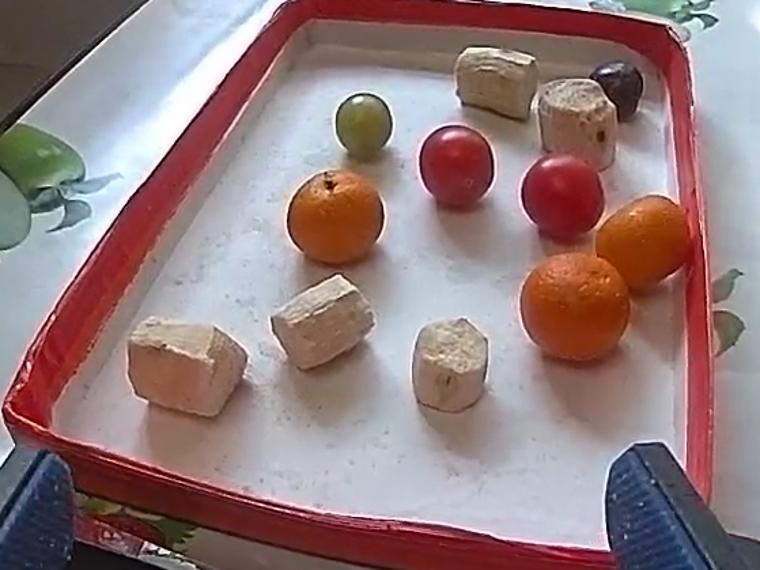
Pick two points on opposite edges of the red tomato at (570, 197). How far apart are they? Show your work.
Real size ≈ 3.2 cm
Endpoints: (521, 197), (604, 197)
Size in pixels = 604 − 521 = 83 px
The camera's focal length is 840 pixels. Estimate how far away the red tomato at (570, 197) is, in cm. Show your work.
Distance = focal length × real size / size in pixels = 840 × 3.2 / 83 = 32.4 cm
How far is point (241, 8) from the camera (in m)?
0.50
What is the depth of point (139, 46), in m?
0.44
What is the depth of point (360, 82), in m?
0.42
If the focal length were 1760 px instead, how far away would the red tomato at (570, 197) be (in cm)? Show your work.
Distance = focal length × real size / size in pixels = 1760 × 3.2 / 83 = 67.9 cm
